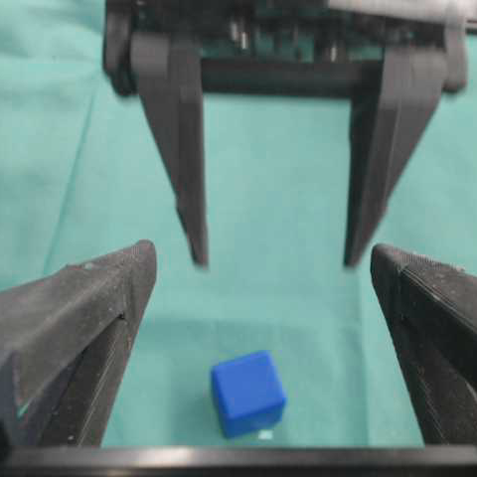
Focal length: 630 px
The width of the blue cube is 0.04 m.
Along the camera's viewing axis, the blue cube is 0.40 m out.
